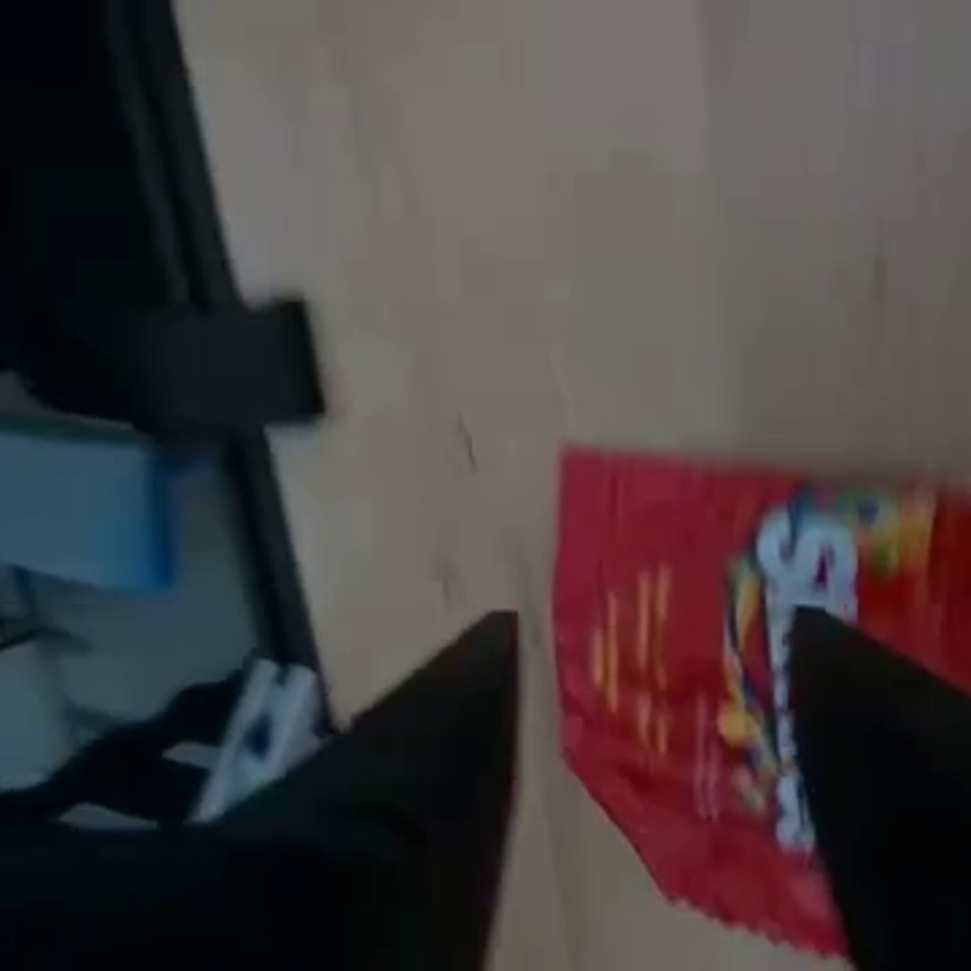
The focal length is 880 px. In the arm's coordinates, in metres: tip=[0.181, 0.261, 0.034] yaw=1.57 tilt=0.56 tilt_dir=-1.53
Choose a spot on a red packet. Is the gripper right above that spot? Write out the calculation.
Red packet: at (667, 648)
Where the gripper would land: (723, 558)
Offset right in the image ≈ -0.008 m
Offset up in the image ≈ -0.017 m
Image right, in the arm's axes = (cos(yaw), sin(yaw)) = (cos(1.57), sin(1.57)) = (0.001, 1.000)
Image up, in the arm's axes = (-sin(yaw), cos(yaw)) = (-1.000, 0.001)
Move = offset right × image right + offset up × image up = -0.008 × (0.001, 1.000) + (-0.017) × (-1.000, 0.001) = (0.017, -0.008) m
Goal = tip + move = (0.181, 0.261) + (0.017, -0.008) = (0.198, 0.253) m
Length of the move = √(0.017² + (-0.008)²) = 0.019 m
Lined up (within 0.02 m)? 0.019 < 0.02, so yes
